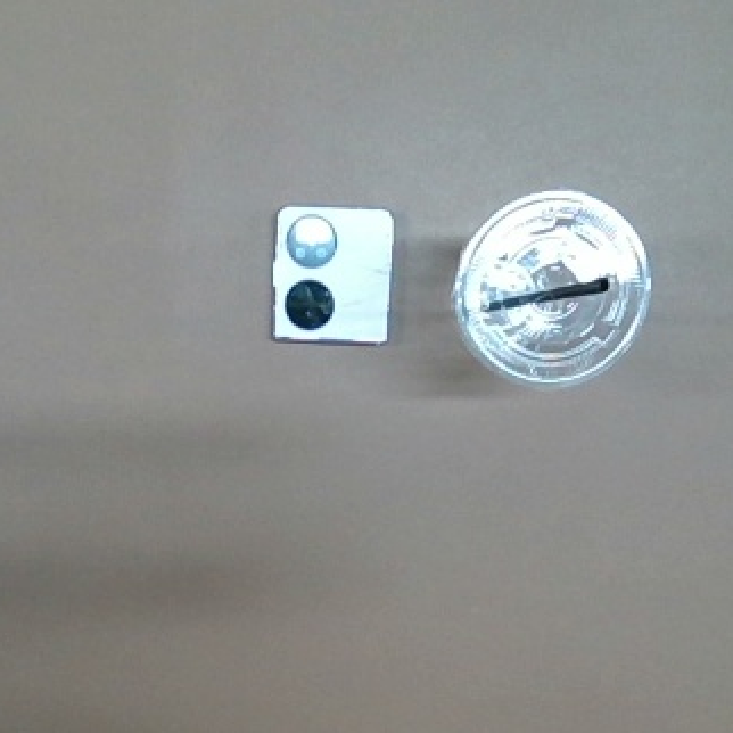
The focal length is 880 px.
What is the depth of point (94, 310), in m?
0.587
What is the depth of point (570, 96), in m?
0.551
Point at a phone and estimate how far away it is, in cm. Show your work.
Position in the image: (331, 276)
Edges: (329, 341), (335, 207)
Span in the image = sqrt((335 - 329)^2 + (341 - 207)^2) = 134 px
Real span ≈ 8.6 cm
Depth = focal length * real span / span in the image = 880 * 8.6 / 134 = 56.5 cm
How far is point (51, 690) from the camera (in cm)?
64.4
